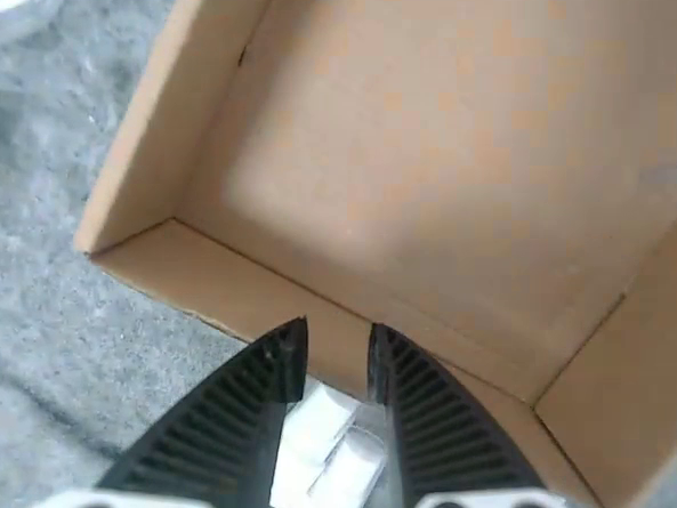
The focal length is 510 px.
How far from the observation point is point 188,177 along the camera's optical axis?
163 mm

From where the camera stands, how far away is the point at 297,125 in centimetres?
15.9

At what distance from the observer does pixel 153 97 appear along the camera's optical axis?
11.7 cm

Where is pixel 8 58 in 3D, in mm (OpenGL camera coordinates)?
(-96, 57, -153)

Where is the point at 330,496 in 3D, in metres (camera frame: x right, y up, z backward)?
(-0.002, -0.077, -0.164)

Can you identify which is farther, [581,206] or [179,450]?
[581,206]

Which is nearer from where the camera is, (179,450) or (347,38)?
(179,450)

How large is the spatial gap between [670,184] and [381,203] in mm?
93

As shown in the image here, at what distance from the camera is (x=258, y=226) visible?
0.17 meters

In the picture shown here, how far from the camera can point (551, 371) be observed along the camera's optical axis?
0.575ft

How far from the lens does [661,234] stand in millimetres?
166

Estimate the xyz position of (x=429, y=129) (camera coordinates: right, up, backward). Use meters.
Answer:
(0.028, 0.039, -0.160)

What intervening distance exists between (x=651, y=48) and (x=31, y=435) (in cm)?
23.3

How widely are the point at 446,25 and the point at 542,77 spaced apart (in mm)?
34

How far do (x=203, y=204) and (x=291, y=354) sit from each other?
2.69 inches

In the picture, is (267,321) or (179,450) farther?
(267,321)

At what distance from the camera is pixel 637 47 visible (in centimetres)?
15.6

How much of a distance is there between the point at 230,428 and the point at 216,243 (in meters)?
0.08

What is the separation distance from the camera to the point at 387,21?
15.4cm

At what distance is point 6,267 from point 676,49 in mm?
217

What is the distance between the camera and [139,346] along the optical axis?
0.552ft
